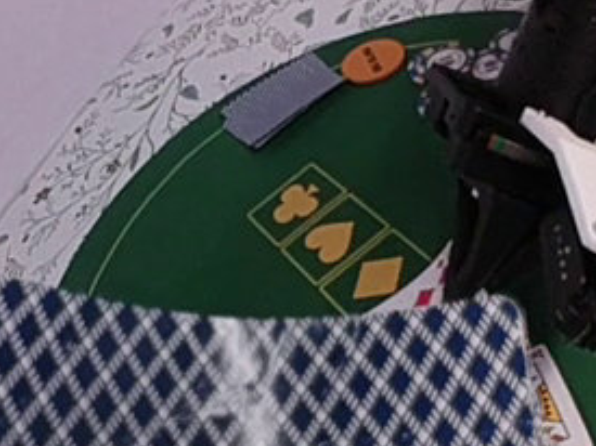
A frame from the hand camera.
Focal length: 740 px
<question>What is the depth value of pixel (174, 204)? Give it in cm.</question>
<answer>52.2 centimeters</answer>
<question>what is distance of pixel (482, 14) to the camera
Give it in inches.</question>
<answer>20.5 inches</answer>
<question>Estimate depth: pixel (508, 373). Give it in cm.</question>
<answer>7.1 centimeters</answer>
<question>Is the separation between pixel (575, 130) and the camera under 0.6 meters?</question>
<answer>yes</answer>
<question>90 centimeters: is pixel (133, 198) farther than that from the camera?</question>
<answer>no</answer>
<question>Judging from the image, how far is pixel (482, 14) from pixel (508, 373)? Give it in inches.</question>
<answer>19.5 inches</answer>
